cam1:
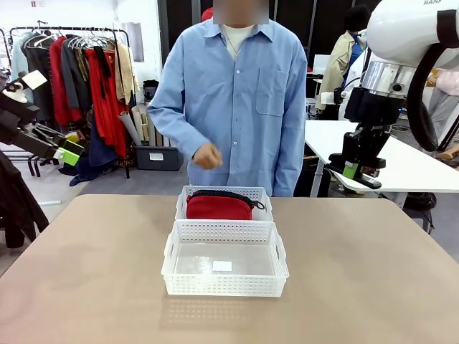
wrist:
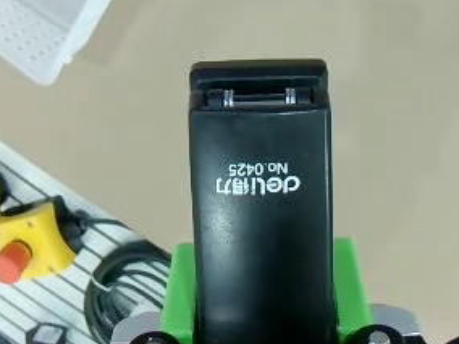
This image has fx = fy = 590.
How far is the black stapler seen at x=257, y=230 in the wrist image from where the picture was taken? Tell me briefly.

Its depth is about 11.0 centimetres.

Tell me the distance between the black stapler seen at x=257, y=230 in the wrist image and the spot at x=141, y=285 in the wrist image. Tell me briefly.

I get 58.1 centimetres.

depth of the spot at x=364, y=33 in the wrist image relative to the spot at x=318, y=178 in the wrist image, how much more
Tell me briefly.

The spot at x=364, y=33 in the wrist image is 29.4 centimetres farther back.

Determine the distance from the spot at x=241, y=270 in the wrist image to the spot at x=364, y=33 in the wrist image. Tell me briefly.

Roughly 32.8 centimetres in a straight line.

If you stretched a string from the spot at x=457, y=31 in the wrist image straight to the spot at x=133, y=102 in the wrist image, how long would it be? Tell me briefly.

roughly 25.2 centimetres

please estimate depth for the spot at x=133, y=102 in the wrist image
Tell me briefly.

Somewhere near 45.2 centimetres.

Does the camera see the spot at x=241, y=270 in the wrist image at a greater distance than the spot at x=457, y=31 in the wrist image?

no

